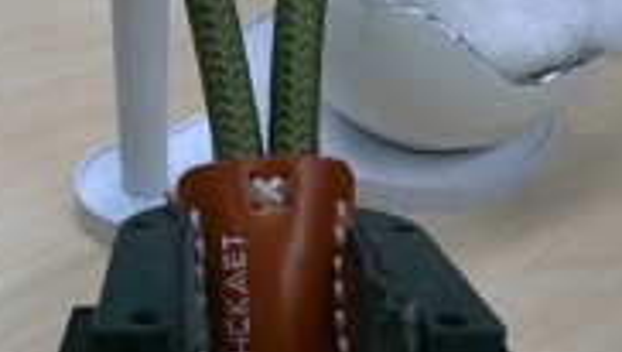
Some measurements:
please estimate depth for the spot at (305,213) approx. 96 mm
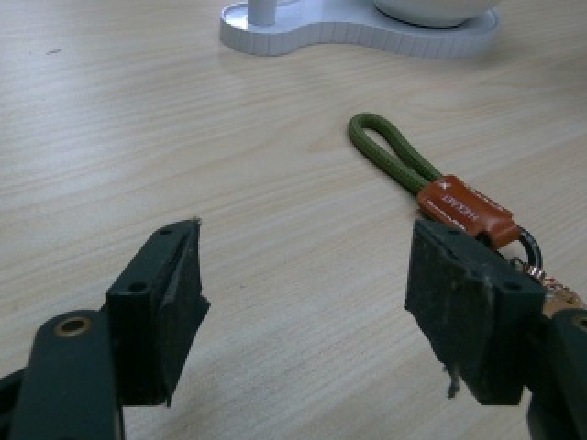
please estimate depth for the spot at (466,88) approx. 279 mm
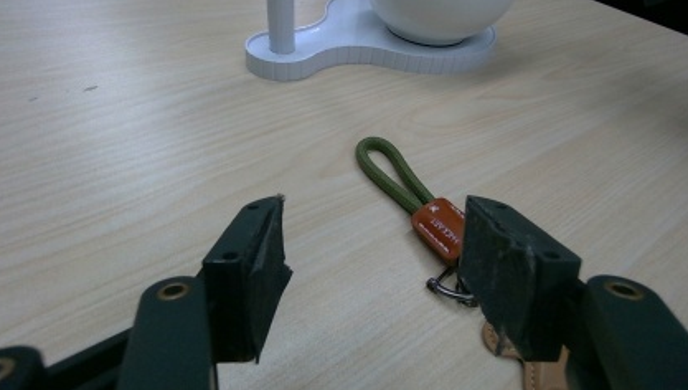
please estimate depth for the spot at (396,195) approx. 196 mm
